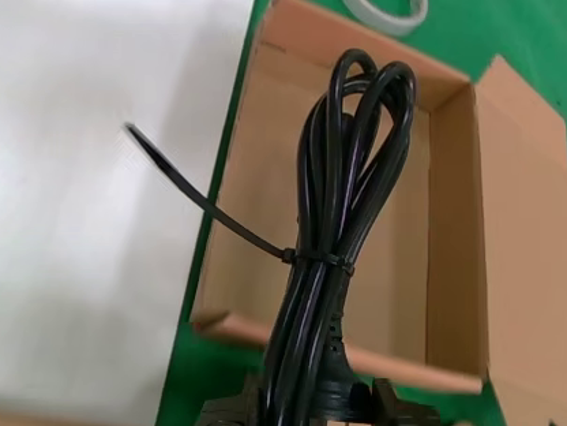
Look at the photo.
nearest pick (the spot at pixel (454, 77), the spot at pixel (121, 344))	the spot at pixel (121, 344)
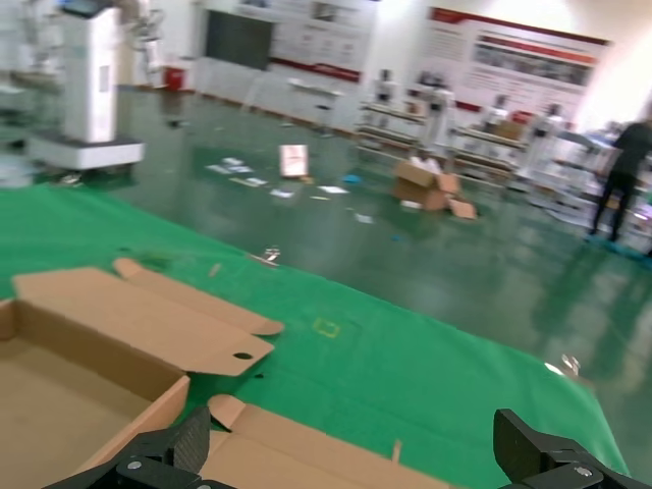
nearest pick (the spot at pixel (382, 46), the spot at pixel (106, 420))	the spot at pixel (106, 420)
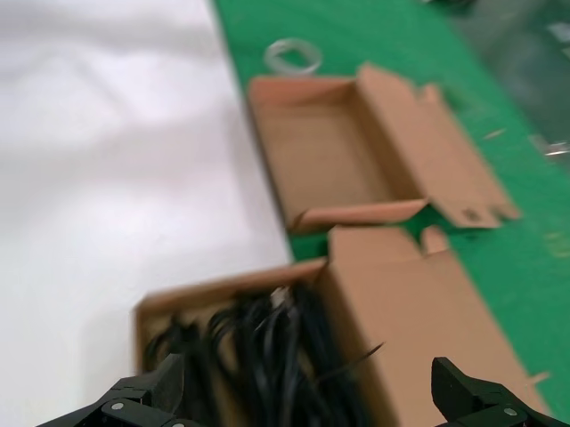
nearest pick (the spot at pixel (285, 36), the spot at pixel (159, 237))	the spot at pixel (159, 237)
